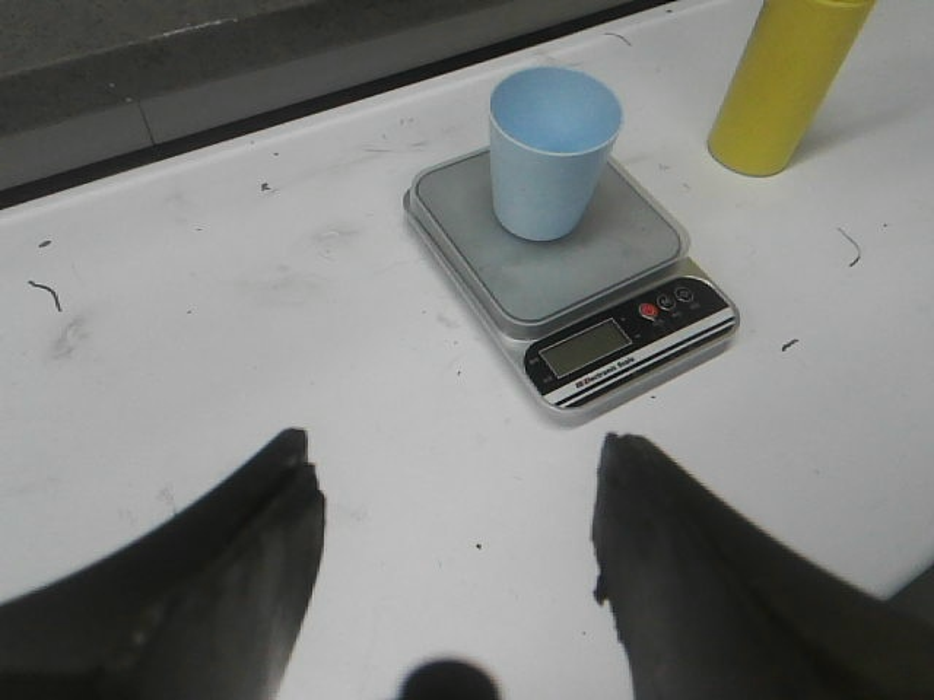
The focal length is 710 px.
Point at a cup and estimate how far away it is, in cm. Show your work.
Position in the image: (556, 117)
Opposite edges: (556, 67), (556, 238)
Span in pixels = 238 - 67 = 171 px
Physical span ≈ 9.9 cm
Distance from the camera = focal length · physical span / span in pixels = 710 · 9.9 / 171 = 41.1 cm
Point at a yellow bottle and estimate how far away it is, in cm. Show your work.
Position in the image: (799, 44)
Opposite edges: (743, 54), (824, 95)
Span in pixels = √((824 - 743)² + (95 - 54)²) = 91 px
Physical span ≈ 6.1 cm
Distance from the camera = focal length · physical span / span in pixels = 710 · 6.1 / 91 = 47.6 cm
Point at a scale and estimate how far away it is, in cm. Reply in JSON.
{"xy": [601, 312], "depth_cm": 43.8}
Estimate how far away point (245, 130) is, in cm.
55.4
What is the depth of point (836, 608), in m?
0.070
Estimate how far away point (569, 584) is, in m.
0.363
